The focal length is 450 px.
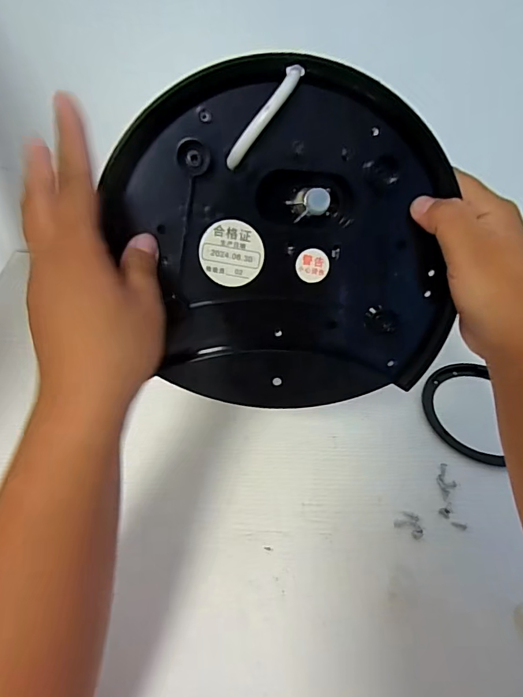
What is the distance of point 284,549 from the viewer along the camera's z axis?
1.195 ft

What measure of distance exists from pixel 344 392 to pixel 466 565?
0.688ft

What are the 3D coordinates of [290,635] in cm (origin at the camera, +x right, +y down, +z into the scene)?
(2.1, 21.2, 31.8)

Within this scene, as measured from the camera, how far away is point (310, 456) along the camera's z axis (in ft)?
1.411

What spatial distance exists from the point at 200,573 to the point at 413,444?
0.792ft

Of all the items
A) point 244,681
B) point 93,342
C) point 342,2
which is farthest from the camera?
point 342,2

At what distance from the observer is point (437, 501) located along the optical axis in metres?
0.402

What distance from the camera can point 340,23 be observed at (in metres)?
1.123

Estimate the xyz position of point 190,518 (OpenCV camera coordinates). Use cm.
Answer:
(-6.0, 14.6, 38.0)

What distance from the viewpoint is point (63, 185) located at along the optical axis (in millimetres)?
226

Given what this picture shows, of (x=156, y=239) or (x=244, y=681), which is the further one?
(x=244, y=681)

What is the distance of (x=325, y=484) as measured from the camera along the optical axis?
1.339 ft

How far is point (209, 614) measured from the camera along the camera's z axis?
32.2cm

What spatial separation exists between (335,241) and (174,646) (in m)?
0.291

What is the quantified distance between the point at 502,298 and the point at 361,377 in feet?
0.306

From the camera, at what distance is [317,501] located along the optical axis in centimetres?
39.6

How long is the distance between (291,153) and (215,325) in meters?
0.107

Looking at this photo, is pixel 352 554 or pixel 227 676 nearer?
pixel 227 676

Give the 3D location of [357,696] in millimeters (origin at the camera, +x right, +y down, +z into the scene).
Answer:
(66, 239, 291)

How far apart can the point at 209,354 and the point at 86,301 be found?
0.089m

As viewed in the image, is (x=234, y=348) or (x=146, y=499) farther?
(x=146, y=499)

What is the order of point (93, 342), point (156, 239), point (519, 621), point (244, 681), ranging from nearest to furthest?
point (93, 342)
point (156, 239)
point (244, 681)
point (519, 621)

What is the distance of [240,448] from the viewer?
439mm
